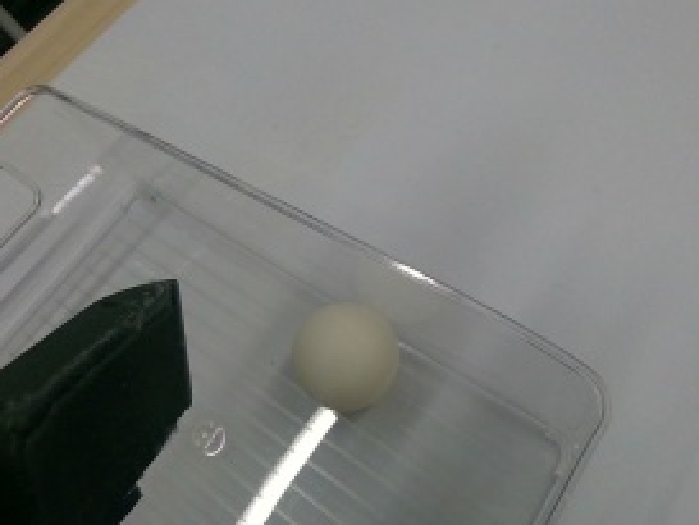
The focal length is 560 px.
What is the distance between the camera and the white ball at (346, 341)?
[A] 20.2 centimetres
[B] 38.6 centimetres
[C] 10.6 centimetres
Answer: A
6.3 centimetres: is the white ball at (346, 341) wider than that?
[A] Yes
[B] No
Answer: B
